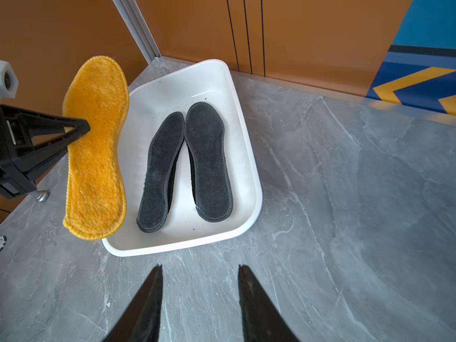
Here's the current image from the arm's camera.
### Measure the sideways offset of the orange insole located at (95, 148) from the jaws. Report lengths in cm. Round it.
Left by 13 centimeters

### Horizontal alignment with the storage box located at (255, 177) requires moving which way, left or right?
Right

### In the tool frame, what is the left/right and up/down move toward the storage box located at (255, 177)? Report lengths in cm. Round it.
Right by 7 centimeters; down by 4 centimeters

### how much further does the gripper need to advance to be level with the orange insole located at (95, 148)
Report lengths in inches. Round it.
6 inches

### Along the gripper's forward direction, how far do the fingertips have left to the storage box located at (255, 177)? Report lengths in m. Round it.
0.16 meters

